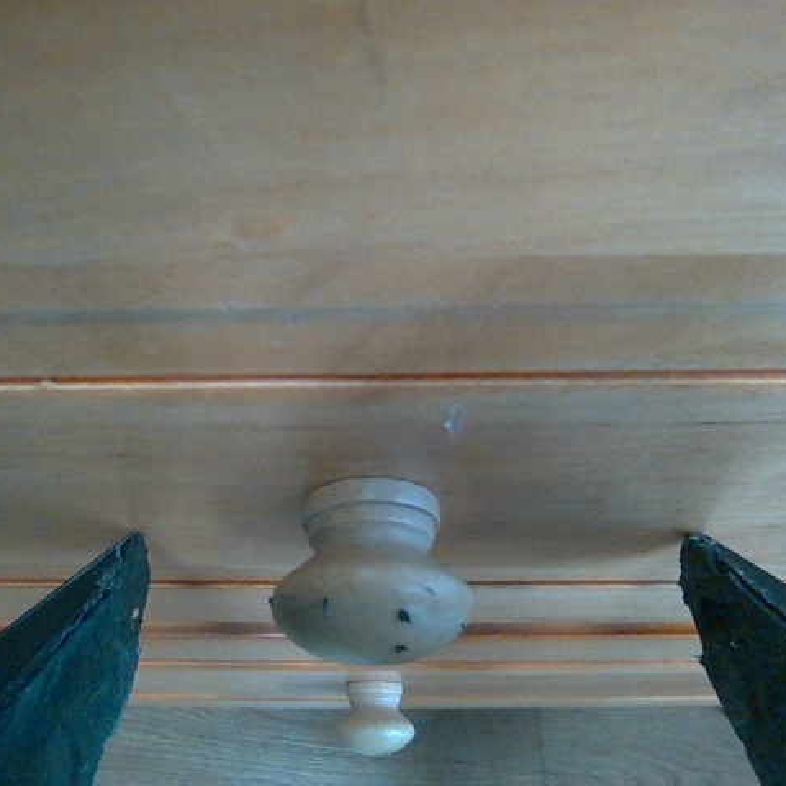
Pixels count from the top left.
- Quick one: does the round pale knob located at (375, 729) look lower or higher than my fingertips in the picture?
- Lower.
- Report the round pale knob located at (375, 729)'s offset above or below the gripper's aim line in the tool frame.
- 11.9 cm down.
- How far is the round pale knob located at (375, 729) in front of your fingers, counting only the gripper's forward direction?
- 4.7 cm.
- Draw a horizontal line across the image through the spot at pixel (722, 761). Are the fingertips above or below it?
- Above.
